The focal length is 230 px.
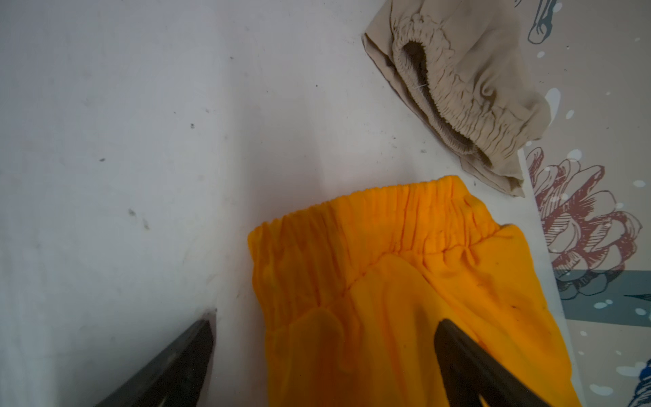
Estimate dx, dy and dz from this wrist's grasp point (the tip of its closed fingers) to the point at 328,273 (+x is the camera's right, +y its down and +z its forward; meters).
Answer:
(0.003, -0.020, 0.007)

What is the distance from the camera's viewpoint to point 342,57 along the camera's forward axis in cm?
18.0

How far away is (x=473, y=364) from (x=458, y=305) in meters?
0.06

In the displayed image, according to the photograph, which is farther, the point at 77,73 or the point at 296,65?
the point at 296,65

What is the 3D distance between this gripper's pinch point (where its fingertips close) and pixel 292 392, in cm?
2.3

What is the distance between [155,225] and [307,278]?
6.6 cm

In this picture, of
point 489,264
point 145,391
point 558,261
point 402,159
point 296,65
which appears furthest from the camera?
point 558,261

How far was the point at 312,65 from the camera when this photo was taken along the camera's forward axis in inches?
6.27

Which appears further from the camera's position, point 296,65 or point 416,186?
point 296,65

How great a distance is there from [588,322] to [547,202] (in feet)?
0.68

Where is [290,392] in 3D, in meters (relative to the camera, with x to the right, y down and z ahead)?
(-0.013, 0.069, 0.086)

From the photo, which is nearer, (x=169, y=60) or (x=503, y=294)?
(x=169, y=60)

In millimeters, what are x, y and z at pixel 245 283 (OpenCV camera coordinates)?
(-38, 38, 111)

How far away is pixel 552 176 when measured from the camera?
426mm

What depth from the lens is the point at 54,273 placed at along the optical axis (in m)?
0.08

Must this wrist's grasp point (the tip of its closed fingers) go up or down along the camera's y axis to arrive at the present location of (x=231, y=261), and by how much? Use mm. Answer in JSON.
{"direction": "up", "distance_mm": 23}

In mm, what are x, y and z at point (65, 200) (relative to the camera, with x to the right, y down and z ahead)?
(-92, 0, 80)

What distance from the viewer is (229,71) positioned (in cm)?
12.3

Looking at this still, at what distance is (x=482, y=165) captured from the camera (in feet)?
0.95

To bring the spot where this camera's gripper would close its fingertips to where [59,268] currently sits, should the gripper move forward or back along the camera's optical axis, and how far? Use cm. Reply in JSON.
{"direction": "back", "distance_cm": 1.7}

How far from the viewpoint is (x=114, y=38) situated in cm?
9.6

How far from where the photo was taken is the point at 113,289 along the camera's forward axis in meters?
0.08

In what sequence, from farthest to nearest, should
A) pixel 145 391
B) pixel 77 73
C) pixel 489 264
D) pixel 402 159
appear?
pixel 402 159, pixel 489 264, pixel 77 73, pixel 145 391

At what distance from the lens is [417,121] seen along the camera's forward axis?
230 millimetres

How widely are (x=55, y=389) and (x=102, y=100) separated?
9.5 cm

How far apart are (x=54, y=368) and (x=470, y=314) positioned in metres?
0.18
